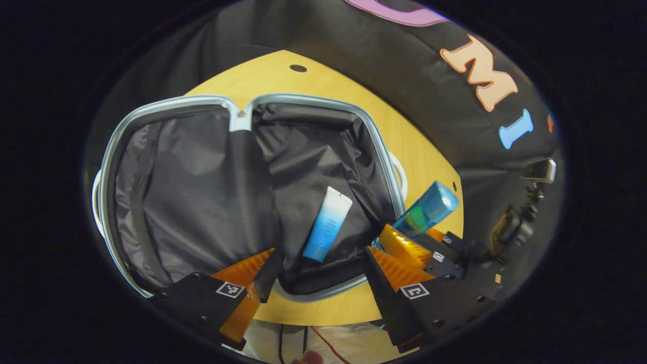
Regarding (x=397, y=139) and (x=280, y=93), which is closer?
(x=280, y=93)

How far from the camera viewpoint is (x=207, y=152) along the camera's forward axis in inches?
6.16

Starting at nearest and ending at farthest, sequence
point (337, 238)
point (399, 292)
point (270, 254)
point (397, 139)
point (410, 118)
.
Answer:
1. point (399, 292)
2. point (270, 254)
3. point (337, 238)
4. point (397, 139)
5. point (410, 118)

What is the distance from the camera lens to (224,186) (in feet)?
0.506

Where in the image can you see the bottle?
[424, 213]

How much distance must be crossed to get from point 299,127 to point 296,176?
107mm

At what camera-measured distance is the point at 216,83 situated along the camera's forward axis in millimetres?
230

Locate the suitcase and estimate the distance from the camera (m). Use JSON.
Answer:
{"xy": [323, 101], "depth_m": 0.240}

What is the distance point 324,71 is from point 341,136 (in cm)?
31.7

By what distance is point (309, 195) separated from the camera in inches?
9.72

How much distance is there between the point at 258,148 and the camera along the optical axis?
191mm

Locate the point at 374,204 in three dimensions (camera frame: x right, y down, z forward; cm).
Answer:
(9.1, 3.8, 27.6)

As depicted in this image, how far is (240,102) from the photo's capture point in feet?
0.820

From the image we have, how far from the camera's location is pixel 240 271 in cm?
8.8

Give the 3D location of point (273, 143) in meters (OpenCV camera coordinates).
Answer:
(-0.080, -0.077, 0.243)

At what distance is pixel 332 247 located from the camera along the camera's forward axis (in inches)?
9.32

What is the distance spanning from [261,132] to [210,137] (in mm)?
92

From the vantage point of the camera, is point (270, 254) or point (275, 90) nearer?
point (270, 254)

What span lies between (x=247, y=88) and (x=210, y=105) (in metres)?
0.152
